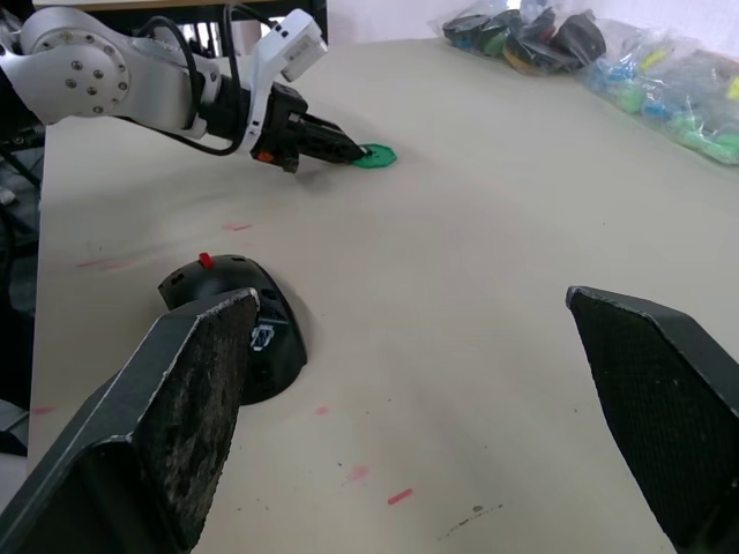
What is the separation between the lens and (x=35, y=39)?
0.874 ft

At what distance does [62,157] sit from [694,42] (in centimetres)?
74.1

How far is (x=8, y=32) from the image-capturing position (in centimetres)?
27.5

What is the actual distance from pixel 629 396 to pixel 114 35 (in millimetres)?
353

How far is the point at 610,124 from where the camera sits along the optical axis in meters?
0.52

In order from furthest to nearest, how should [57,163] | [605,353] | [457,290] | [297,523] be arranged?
[57,163], [457,290], [297,523], [605,353]

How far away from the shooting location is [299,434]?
0.20m

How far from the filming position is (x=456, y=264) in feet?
0.99

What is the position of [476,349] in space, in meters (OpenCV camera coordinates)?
(0.057, 0.041, 0.245)

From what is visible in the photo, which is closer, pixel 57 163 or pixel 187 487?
pixel 187 487

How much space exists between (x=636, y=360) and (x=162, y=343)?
0.255ft

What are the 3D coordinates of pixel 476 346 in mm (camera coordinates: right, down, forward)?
(57, 39, 246)

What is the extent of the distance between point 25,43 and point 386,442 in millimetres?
312

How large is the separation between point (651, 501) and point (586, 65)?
2.404 feet

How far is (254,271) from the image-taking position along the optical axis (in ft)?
0.85

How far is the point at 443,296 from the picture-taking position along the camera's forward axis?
0.28m

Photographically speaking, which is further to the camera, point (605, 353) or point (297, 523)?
point (297, 523)

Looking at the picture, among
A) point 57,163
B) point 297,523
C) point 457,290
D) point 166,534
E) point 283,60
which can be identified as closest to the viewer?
point 166,534

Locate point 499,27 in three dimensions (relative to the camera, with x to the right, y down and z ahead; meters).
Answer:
(0.214, -0.412, 0.747)

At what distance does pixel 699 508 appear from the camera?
0.208ft

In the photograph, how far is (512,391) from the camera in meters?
0.22

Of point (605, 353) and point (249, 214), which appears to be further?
point (249, 214)

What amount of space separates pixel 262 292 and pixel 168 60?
0.20 m
